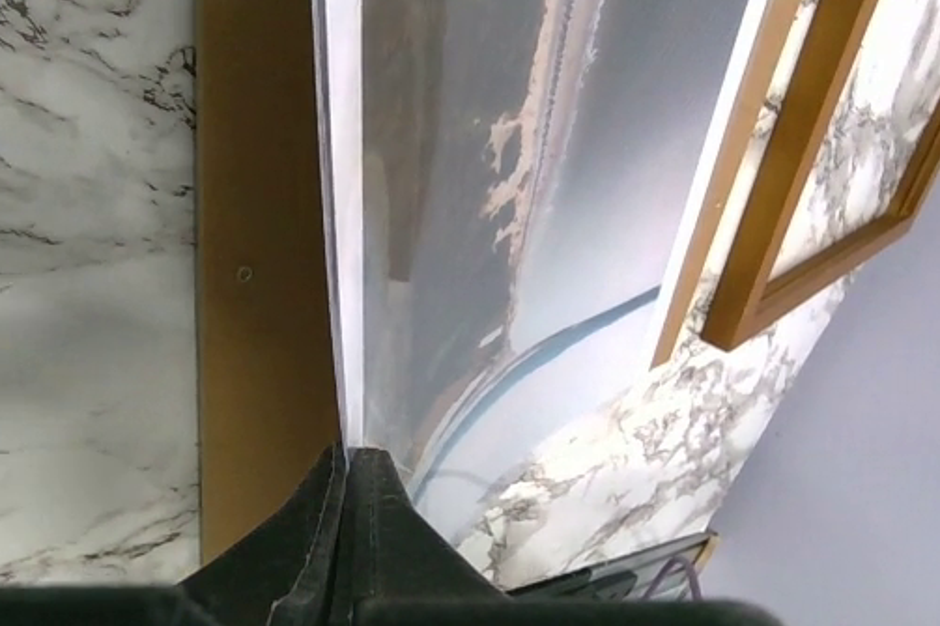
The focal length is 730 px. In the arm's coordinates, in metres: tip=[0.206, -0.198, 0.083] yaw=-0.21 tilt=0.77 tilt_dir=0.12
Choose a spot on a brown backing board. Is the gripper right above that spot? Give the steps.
Brown backing board: pixel (262, 253)
Spot straight below the gripper: (180, 326)
Offset right in the picture ≈ 0.024 m
Offset up in the picture ≈ 0.015 m
Picture right, in the arm's axes = (cos(yaw), sin(yaw)) = (cos(-0.21), sin(-0.21)) = (0.978, -0.208)
Picture up, in the arm's axes = (-sin(yaw), cos(yaw)) = (0.208, 0.978)
Move = offset right × picture right + offset up × picture up = 0.024 × (0.978, -0.208) + 0.015 × (0.208, 0.978) = (0.027, 0.010) m
Goal = tip + move = (0.206, -0.198) + (0.027, 0.010) = (0.233, -0.188) m
Length of the move = √(0.027² + 0.010²) = 0.029 m
Lined up (within 0.02 m)? 0.029 ≥ 0.02, so no
